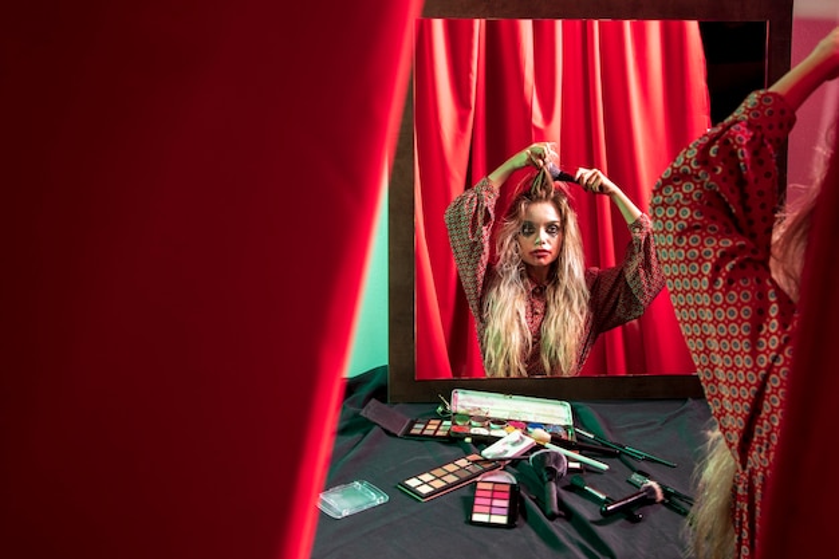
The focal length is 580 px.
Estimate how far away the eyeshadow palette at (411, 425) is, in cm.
140.1
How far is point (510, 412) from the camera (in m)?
1.394
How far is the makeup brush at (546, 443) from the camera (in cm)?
120.4
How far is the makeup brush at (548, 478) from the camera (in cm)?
108.6
